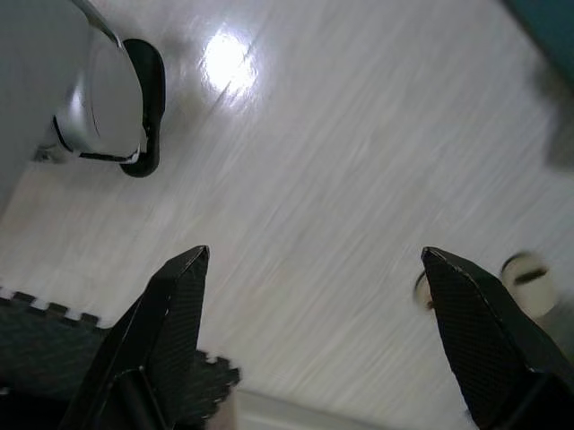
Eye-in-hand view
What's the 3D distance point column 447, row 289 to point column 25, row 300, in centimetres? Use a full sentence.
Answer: The segment joining point column 447, row 289 and point column 25, row 300 has a length of 67.8 centimetres.
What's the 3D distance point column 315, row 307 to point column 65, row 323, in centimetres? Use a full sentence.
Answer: The segment joining point column 315, row 307 and point column 65, row 323 has a length of 42.5 centimetres.
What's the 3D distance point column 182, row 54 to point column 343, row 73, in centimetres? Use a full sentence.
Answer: The segment joining point column 182, row 54 and point column 343, row 73 has a length of 23.4 centimetres.
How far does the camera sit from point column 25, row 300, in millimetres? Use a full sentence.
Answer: The distance between the lens and point column 25, row 300 is 578 millimetres.
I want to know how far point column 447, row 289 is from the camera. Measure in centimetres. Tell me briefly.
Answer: Point column 447, row 289 is at a depth of 9.5 centimetres.
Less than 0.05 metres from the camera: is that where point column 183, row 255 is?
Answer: No
